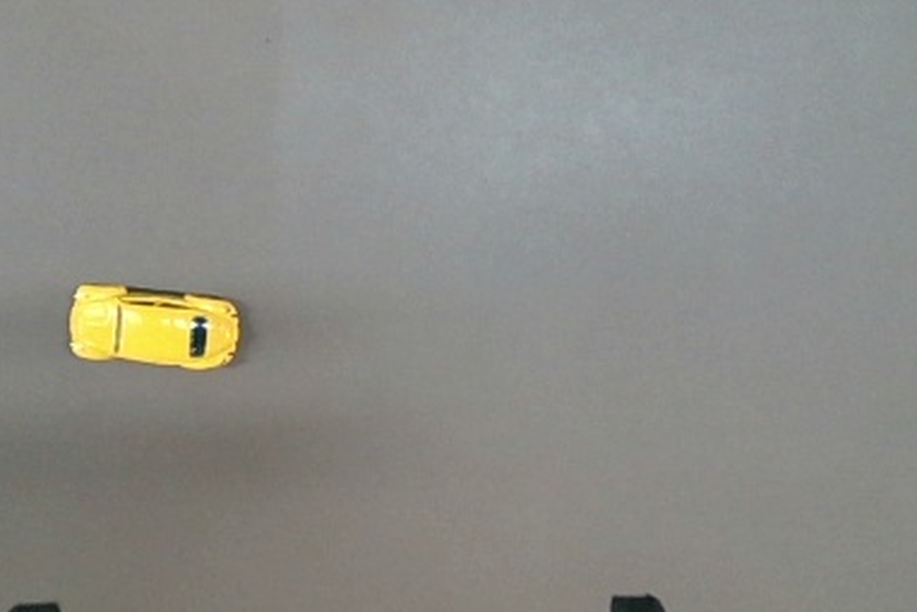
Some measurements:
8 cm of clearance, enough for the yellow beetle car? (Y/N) Y
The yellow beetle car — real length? 10.4 cm
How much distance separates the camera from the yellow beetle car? 56.6 cm
